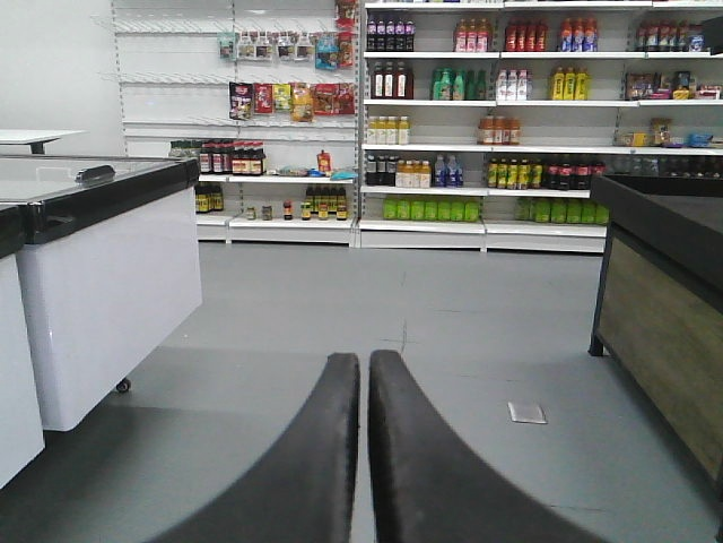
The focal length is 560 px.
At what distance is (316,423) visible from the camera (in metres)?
0.087

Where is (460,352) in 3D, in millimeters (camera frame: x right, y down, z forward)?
(428, 413, 2334)

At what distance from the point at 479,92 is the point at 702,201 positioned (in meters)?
2.248

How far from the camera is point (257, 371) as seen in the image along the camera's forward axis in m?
2.147

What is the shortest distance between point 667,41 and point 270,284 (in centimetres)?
287.3

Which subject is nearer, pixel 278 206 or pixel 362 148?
pixel 362 148

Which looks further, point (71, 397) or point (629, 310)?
point (629, 310)

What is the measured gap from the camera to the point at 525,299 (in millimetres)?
2967

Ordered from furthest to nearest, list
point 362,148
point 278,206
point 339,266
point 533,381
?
point 278,206
point 362,148
point 339,266
point 533,381

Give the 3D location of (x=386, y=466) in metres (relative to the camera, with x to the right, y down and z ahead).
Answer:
(0.004, 0.032, 0.083)

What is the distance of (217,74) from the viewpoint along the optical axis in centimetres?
404.2

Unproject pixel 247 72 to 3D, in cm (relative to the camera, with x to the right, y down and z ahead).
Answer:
(-78.5, -129.2, 402.3)

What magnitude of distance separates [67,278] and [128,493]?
2.169 feet

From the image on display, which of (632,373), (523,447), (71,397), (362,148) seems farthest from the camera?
(362,148)

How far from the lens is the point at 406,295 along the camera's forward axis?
2.981 m

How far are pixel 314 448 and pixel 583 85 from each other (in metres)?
4.028

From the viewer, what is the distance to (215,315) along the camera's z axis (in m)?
2.691

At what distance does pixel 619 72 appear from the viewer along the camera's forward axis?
3761mm

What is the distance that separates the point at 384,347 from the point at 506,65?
2.381 metres

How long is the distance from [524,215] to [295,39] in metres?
2.034

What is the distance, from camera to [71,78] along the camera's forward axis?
13.613 ft

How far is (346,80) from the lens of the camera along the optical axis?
3.984 metres

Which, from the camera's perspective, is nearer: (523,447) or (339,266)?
(523,447)
